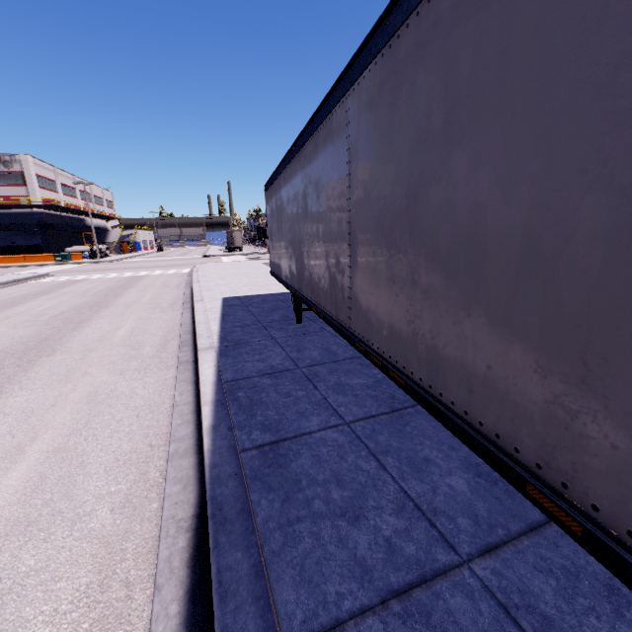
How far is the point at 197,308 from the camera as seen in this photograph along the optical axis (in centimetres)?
1005

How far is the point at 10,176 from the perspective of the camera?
45.6 meters

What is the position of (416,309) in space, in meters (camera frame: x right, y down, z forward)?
(0.74, -0.05, 2.34)

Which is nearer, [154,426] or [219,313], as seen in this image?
[154,426]

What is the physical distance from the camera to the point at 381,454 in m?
3.16

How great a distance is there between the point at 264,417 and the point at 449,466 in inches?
83.3

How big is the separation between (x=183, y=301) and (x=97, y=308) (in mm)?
3089

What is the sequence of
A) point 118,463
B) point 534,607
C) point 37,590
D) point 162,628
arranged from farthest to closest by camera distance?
point 118,463 → point 37,590 → point 162,628 → point 534,607

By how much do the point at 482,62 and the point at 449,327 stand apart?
138 centimetres

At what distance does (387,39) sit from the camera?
2324 millimetres

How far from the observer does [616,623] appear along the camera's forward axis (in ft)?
5.75

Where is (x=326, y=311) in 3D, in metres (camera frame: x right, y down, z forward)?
(0.15, -0.07, 4.66)

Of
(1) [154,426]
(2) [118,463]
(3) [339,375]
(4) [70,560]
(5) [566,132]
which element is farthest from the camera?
(3) [339,375]

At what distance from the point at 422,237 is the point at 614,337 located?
4.15 ft

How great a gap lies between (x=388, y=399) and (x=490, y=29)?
3.66 m

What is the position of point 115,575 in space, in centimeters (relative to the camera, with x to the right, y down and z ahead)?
(-151, 195, 237)

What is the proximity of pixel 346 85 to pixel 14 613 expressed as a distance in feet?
16.4

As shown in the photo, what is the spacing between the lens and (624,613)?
70.7 inches

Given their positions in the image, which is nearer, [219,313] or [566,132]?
[566,132]

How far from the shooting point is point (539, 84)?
129cm

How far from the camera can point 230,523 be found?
95.7 inches

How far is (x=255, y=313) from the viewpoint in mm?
9211

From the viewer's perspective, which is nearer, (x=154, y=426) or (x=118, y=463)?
(x=118, y=463)
